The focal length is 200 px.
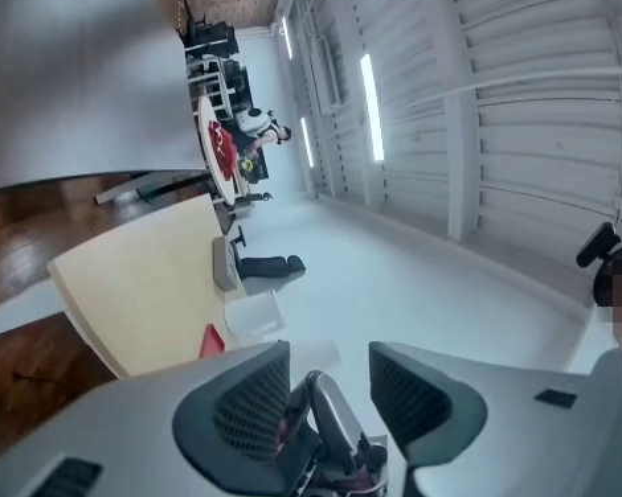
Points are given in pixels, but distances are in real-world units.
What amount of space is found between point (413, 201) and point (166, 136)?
3.051 m

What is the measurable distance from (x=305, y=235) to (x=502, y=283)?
107.25 inches

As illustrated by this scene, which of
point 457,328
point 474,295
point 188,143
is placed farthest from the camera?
point 474,295

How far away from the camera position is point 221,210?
4.926 meters

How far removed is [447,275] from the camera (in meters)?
1.586

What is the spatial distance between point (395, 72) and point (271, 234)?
338.0 cm

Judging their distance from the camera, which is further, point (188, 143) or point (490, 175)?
point (490, 175)

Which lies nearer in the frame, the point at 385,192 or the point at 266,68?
the point at 385,192

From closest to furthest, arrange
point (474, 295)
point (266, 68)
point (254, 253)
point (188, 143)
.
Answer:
point (188, 143)
point (474, 295)
point (254, 253)
point (266, 68)

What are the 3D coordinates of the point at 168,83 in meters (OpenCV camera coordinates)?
(-0.669, -0.736, 0.647)

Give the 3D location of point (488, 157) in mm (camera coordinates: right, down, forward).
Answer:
(1741, -887, 1426)

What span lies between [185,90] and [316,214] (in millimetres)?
3636

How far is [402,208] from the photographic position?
3.083m

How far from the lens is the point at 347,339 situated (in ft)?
4.236

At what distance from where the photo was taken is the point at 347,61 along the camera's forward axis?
248.0 cm

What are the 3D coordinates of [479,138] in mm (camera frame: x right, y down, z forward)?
(1661, -1095, 1427)

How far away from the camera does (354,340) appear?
4.142ft

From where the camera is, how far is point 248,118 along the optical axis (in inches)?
104.43

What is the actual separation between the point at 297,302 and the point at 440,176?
88.95 inches

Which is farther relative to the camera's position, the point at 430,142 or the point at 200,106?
the point at 430,142

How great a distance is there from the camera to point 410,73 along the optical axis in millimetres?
1852

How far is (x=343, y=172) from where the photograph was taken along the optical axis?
4.895 metres

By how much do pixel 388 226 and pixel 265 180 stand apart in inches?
155.71
